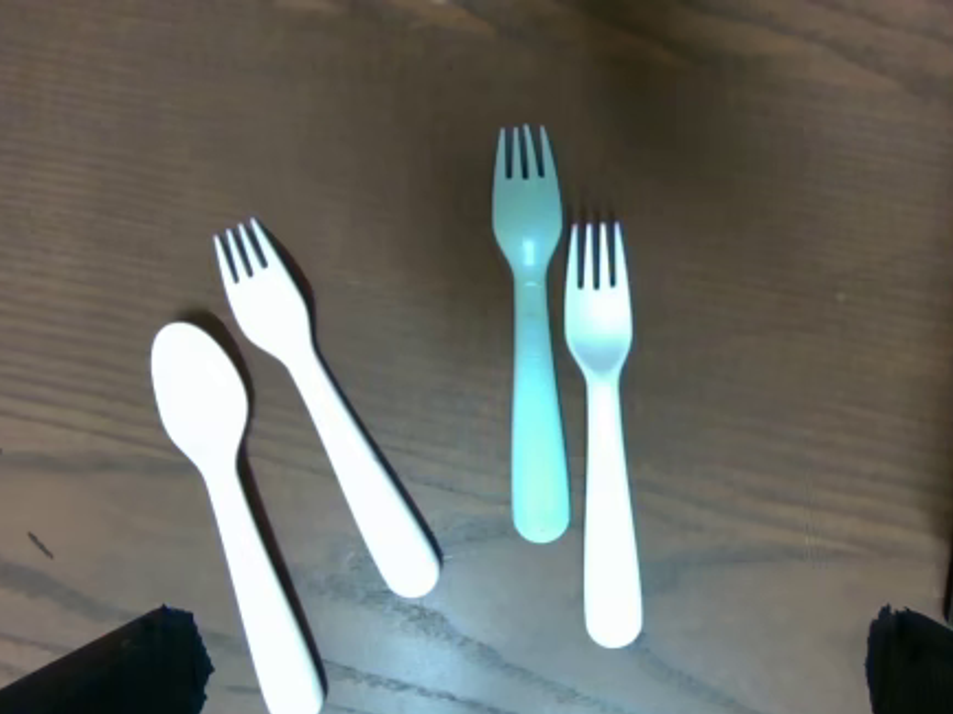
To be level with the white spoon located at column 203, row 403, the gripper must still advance 17.1 centimetres.
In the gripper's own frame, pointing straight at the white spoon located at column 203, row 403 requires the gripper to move down.
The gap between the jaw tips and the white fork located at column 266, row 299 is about 21.2 centimetres.
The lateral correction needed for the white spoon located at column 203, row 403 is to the left.
